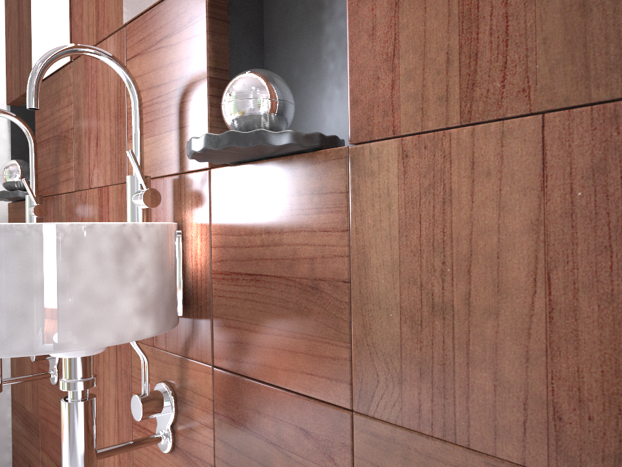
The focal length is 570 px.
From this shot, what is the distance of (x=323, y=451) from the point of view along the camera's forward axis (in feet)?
2.38

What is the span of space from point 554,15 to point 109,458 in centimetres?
122

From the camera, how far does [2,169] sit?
1.70m

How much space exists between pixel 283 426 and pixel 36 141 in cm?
124

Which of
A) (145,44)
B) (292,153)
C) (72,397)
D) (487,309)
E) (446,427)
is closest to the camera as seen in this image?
(487,309)

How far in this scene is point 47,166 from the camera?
1558mm

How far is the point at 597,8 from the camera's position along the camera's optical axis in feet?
1.52

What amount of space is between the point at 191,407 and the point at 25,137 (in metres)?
1.34

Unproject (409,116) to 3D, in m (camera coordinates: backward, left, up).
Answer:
(-0.61, -0.11, 0.13)

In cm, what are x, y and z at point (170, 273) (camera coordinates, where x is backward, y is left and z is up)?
(-89, 22, -6)

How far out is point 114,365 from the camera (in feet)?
4.04

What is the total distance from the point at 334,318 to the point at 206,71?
18.5 inches

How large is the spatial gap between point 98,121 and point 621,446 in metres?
1.17

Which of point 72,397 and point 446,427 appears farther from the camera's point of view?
point 72,397

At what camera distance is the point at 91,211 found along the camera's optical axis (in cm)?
132

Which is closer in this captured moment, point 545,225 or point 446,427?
point 545,225

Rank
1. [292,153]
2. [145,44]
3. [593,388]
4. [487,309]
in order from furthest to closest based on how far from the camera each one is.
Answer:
[145,44], [292,153], [487,309], [593,388]

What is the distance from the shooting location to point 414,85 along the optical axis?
61 cm

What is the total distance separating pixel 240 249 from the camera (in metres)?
0.86

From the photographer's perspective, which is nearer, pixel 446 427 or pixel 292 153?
pixel 446 427

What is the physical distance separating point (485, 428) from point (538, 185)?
0.24 m

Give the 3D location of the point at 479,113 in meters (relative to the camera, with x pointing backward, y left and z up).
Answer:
(-0.55, -0.16, 0.12)

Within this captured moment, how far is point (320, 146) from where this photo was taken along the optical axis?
0.73 m
